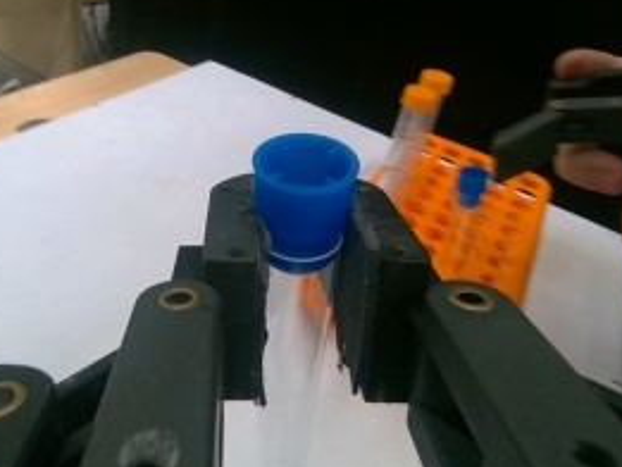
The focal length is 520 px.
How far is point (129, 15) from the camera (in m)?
1.449
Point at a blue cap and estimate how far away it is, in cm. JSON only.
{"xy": [303, 196], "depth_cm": 8.9}
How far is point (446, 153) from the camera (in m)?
0.455
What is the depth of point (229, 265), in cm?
7.9
